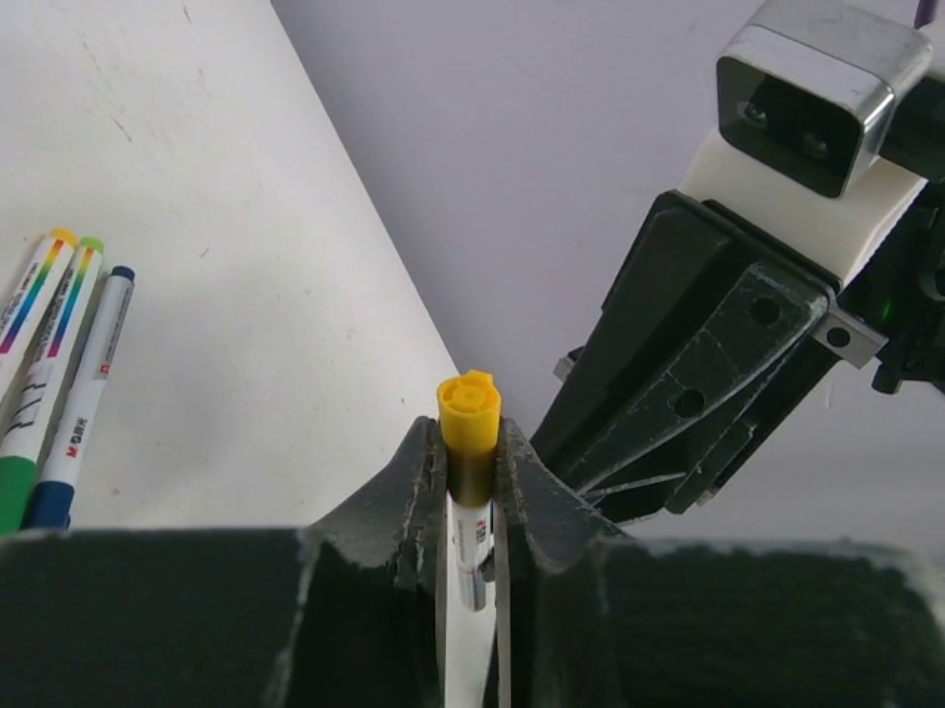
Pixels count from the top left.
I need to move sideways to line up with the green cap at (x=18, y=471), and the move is 0.14 m left.
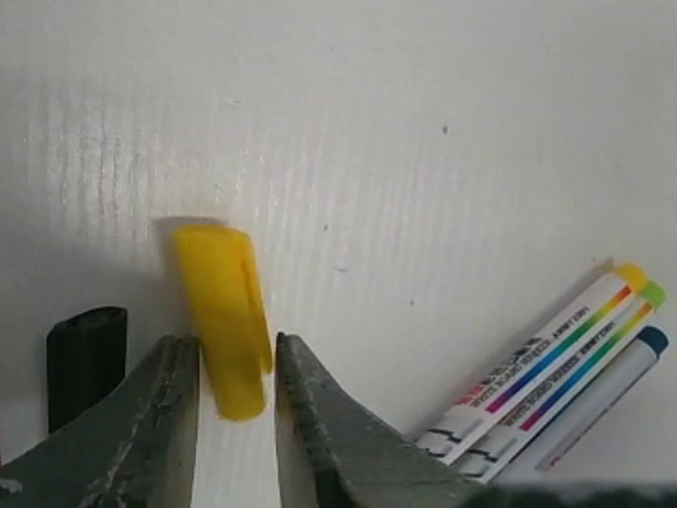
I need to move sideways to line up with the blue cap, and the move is 0.12 m right.
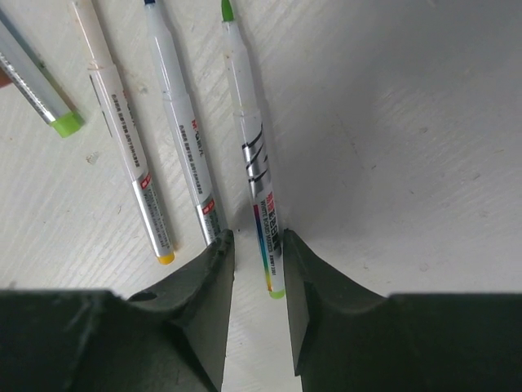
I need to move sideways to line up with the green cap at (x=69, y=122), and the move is 0.08 m left.
